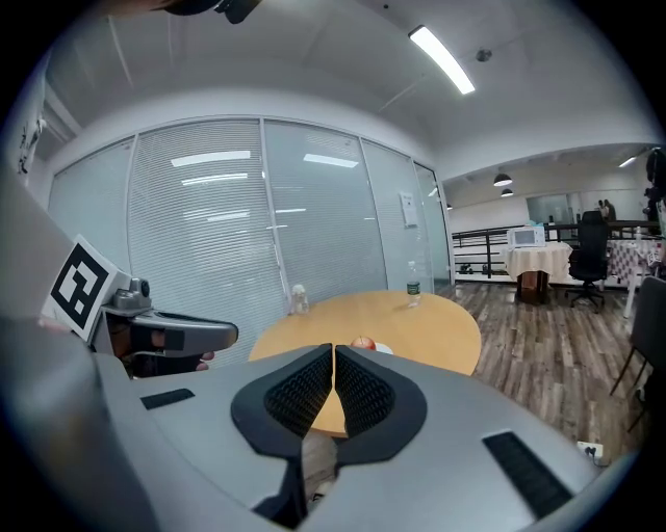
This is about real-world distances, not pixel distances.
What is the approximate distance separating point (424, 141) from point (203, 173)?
3531 mm

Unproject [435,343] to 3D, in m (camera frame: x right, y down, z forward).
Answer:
(0.334, 0.253, 0.437)

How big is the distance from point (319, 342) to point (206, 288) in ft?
2.735

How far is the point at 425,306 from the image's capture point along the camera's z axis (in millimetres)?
718

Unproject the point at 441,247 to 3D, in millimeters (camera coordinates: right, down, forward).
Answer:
(1959, -351, 2534)

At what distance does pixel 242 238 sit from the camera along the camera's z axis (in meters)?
0.982

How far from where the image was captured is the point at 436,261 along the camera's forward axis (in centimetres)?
241.9

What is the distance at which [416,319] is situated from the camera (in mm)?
618

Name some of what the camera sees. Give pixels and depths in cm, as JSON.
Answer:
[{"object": "apple", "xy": [362, 342], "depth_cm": 42.7}]

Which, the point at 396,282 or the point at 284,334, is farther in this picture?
the point at 396,282

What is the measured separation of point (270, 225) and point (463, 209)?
16.464 feet

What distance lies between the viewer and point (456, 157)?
2.150 meters

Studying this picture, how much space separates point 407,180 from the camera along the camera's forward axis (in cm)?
193.3

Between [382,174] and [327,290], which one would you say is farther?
[382,174]

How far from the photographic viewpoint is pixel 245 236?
0.989m

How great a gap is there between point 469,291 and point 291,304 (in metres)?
2.860

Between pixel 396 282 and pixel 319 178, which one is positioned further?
pixel 396 282

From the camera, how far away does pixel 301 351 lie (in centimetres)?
9.7
